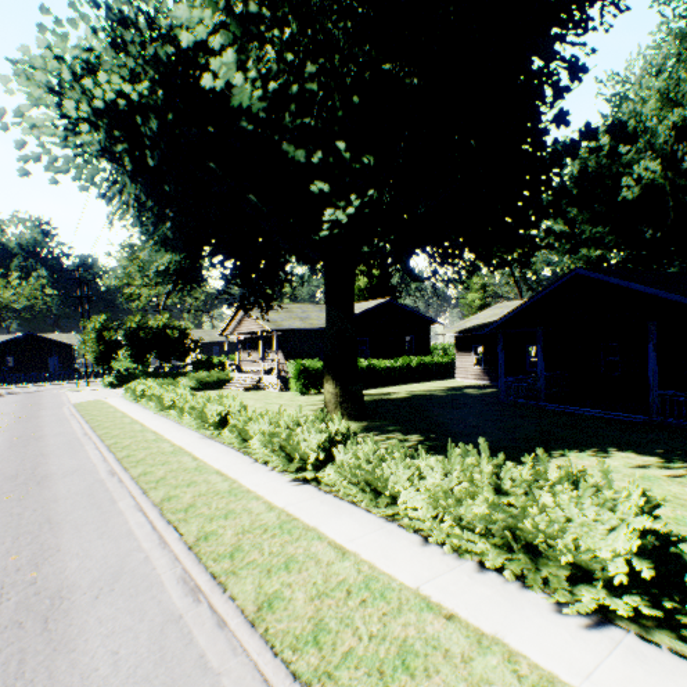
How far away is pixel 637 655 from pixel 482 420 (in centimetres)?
1328

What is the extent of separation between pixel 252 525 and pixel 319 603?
2997mm

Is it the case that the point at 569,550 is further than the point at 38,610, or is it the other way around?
the point at 38,610

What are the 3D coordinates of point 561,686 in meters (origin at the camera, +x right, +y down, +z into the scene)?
(2.05, 3.22, 3.86)

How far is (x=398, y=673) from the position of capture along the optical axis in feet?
13.9

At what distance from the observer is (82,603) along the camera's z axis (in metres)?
6.34

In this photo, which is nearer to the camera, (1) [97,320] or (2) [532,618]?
(2) [532,618]

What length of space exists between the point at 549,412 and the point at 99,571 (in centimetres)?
1655

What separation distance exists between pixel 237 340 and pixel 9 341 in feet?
144

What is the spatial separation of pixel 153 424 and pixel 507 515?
18377 mm

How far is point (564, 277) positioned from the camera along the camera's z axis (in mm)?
17156

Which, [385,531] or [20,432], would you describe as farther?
[20,432]

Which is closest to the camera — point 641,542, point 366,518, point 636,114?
point 641,542

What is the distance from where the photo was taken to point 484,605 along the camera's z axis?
519cm

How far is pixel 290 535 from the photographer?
770 cm

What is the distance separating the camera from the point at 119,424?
69.6 ft

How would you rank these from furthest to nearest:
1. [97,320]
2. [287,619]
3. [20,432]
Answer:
[97,320]
[20,432]
[287,619]

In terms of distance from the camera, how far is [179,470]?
12.5 meters

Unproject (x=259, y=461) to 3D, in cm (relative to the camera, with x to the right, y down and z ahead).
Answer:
(-223, 327, 1223)

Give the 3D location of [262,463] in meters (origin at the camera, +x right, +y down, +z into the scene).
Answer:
(-2.23, 3.43, 12.64)

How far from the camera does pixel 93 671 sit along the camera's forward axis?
4.93 meters

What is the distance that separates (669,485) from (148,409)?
81.9 ft

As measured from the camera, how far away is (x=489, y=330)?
21354 millimetres
